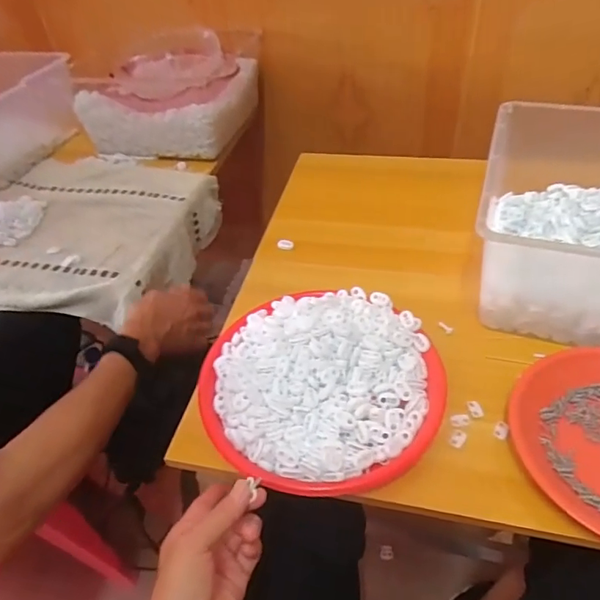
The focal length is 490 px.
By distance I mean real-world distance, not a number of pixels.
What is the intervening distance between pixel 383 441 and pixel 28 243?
22.59 inches

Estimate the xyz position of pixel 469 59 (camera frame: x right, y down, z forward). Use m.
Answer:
(0.298, -0.423, 0.859)

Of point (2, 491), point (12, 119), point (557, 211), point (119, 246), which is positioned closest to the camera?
point (2, 491)

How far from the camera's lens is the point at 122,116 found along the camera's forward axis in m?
0.794

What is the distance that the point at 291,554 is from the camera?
0.531 m

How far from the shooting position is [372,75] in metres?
0.915

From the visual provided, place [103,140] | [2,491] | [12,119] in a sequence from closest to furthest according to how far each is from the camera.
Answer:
[2,491] < [12,119] < [103,140]

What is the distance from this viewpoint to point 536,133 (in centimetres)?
61.9

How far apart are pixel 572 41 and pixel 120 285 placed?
82.1 centimetres

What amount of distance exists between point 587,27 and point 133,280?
819mm

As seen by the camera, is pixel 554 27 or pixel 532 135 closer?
pixel 532 135

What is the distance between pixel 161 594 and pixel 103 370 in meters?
0.233

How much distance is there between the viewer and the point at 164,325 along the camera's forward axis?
587 millimetres

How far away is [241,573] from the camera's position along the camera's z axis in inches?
14.78

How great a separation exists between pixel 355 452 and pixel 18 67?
1151 mm

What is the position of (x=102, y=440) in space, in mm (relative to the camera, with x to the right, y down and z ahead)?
(-193, 137, 475)

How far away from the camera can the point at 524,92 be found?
0.866 m

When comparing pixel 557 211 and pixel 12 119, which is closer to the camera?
pixel 557 211

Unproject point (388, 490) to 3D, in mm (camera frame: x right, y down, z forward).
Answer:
(78, 169, 431)

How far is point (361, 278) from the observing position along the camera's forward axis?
0.647 meters

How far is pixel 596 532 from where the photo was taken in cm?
37.4

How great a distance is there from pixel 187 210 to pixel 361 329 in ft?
1.243

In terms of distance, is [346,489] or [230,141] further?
[230,141]
